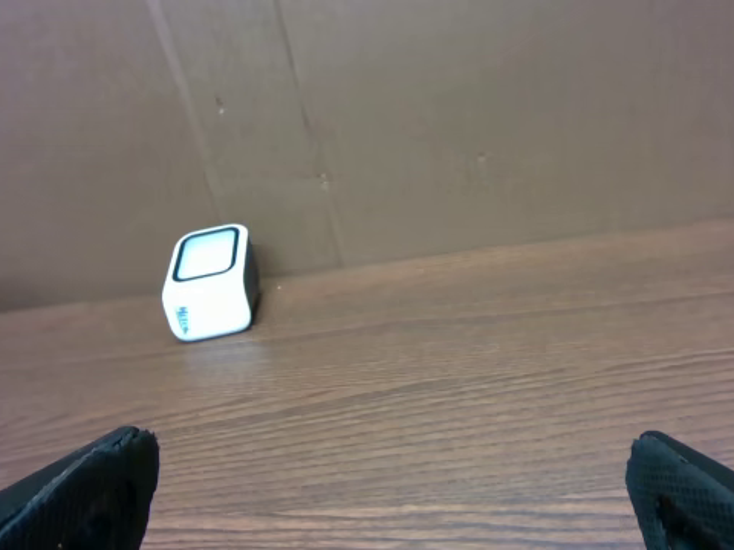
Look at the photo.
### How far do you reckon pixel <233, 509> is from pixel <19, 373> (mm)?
393 millimetres.

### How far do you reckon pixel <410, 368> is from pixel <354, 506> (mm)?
140 millimetres.

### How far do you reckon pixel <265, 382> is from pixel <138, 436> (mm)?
376 millimetres.

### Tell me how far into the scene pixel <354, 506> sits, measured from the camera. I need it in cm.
31.3 centimetres.

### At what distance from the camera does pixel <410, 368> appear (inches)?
16.9 inches.

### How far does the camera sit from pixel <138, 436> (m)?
0.092 metres.

